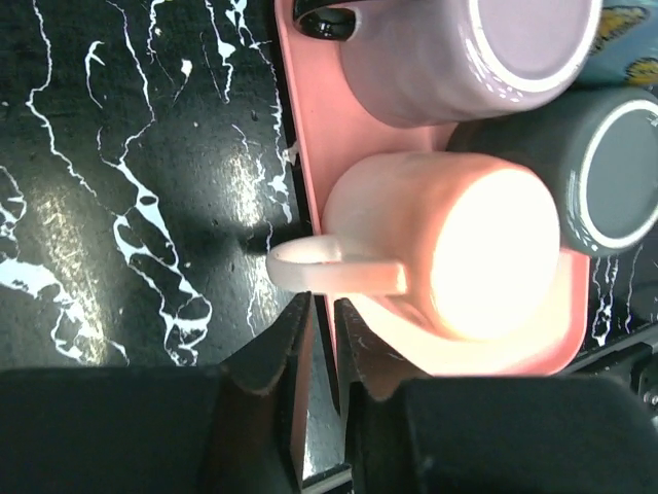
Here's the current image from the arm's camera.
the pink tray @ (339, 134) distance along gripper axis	4.4 inches
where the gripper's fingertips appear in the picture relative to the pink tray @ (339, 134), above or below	below
